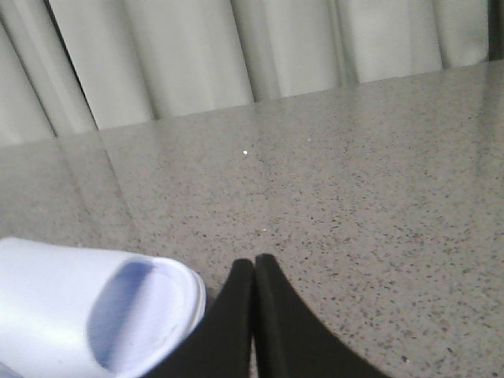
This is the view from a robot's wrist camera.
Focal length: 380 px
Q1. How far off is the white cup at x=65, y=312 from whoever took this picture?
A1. 181 mm

